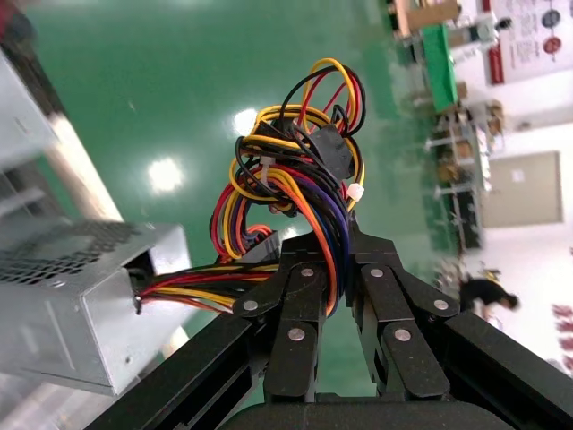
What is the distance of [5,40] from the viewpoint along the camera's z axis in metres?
0.260

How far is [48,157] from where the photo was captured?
29.6 cm

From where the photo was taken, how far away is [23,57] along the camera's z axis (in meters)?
0.274

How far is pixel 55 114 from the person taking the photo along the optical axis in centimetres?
29.8

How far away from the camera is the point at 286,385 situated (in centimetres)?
7.6

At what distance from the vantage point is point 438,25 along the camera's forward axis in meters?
4.787

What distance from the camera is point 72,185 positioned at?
310mm

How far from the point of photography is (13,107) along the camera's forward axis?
0.651ft

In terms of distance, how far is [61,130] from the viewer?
301 millimetres
